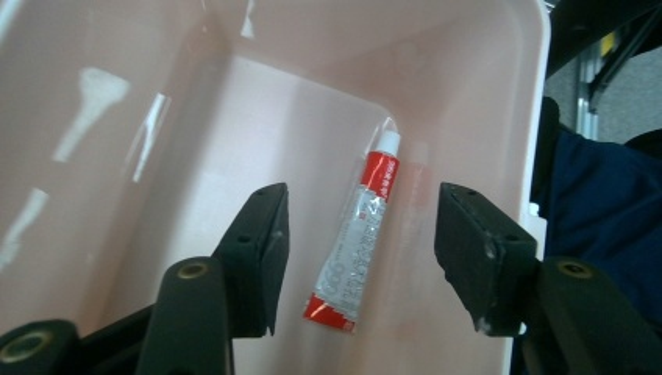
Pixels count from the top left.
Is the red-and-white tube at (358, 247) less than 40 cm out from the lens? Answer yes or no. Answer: Yes.
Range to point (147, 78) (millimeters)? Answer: 184
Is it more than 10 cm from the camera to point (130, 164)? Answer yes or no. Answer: Yes.
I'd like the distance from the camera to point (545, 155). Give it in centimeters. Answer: 31.7
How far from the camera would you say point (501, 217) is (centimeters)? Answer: 8.0
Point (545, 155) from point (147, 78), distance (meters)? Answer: 0.331
